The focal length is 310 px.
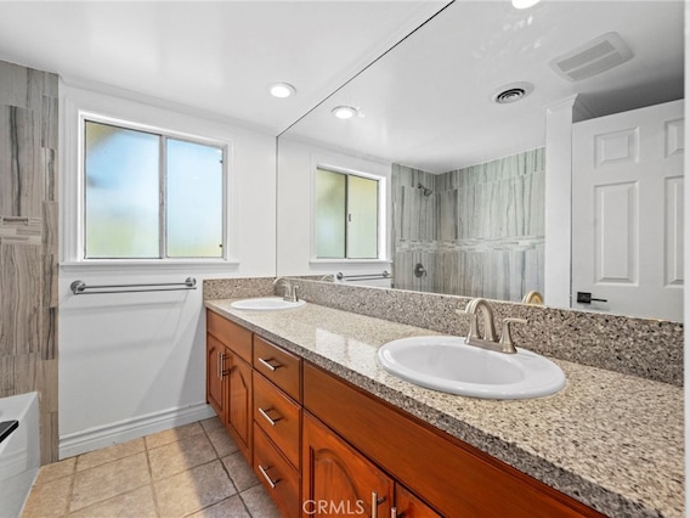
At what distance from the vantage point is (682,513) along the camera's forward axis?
1.20ft

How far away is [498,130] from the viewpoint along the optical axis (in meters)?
1.10

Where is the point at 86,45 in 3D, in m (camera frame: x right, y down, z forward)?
(-1.24, -1.02, 1.45)

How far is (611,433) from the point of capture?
1.76ft

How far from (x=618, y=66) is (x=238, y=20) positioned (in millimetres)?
1363

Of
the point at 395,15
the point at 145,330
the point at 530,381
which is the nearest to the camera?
the point at 530,381

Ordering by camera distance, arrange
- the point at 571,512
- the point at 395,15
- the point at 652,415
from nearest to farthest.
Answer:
the point at 571,512 < the point at 652,415 < the point at 395,15

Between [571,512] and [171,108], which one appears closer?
[571,512]

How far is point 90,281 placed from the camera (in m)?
1.74

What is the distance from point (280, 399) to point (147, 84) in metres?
1.89

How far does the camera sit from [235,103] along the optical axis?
201 centimetres

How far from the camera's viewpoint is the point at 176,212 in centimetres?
214

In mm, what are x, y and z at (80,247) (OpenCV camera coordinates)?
(-1530, -67, 1755)

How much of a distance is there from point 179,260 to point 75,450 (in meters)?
1.19

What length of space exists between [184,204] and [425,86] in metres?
1.73

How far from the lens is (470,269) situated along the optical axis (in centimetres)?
116

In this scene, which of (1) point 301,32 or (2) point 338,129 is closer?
(1) point 301,32

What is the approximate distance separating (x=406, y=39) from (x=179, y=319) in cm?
205

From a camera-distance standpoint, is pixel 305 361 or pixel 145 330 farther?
pixel 145 330

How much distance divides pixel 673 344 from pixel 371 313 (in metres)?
1.07

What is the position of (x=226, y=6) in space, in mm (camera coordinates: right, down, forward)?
(-481, -1018, 1243)

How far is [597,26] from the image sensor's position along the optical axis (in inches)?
34.2

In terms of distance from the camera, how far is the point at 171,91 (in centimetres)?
186
